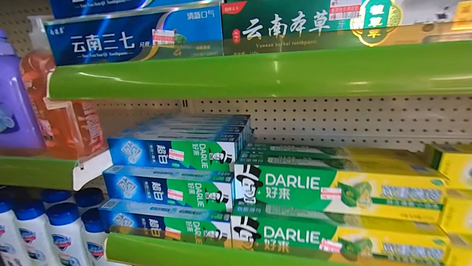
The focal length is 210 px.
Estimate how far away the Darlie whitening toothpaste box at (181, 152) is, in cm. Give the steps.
Opposite edges: (109, 151), (239, 151)
Real size ≈ 19.7 cm
Apparent size = 239 - 109 = 130 px
Depth = focal length × real size / apparent size = 210 × 19.7 / 130 = 31.8 cm
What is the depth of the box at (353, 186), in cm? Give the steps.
Opposite edges: (234, 173), (444, 194)
Real size ≈ 27.5 cm
Apparent size = √((444 - 234)² + (194 - 173)²) = 211 px
Depth = focal length × real size / apparent size = 210 × 27.5 / 211 = 27.4 cm
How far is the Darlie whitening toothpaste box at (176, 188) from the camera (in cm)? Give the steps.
Opposite edges: (105, 182), (234, 192)
Real size ≈ 19.1 cm
Apparent size = √((234 - 105)² + (192 - 182)²) = 129 px
Depth = focal length × real size / apparent size = 210 × 19.1 / 129 = 31.1 cm
